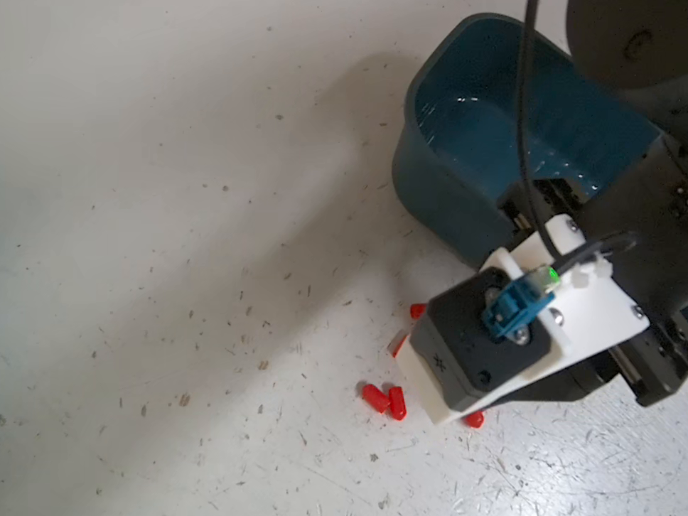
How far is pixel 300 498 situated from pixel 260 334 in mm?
88

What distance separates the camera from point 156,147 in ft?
1.042

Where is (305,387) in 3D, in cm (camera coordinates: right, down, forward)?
(-2.2, 7.0, 27.0)

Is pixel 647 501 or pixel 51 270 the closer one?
pixel 51 270

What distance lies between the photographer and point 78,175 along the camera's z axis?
0.295 m

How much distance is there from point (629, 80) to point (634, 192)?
7.4 cm

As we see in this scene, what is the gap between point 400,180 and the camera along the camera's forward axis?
335mm

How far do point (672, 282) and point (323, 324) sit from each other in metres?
0.181

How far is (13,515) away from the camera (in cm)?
21.2

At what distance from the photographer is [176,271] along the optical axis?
283mm

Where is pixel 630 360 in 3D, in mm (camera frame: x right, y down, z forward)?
(115, 39, 182)

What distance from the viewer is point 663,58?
0.119 metres

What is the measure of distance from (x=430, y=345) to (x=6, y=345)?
21.4cm

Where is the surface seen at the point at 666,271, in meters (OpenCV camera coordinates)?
(0.125, 0.006, 0.179)

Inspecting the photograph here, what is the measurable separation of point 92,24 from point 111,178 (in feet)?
0.382

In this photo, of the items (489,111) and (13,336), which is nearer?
(13,336)

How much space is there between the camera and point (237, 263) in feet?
0.967

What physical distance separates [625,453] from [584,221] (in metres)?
0.194

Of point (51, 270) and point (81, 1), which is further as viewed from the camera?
point (81, 1)

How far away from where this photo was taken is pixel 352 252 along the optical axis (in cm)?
31.8

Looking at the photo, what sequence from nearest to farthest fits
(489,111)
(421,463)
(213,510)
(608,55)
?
(608,55) < (213,510) < (421,463) < (489,111)

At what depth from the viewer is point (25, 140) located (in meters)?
0.297

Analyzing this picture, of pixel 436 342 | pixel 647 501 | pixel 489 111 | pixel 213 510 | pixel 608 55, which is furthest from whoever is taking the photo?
pixel 489 111
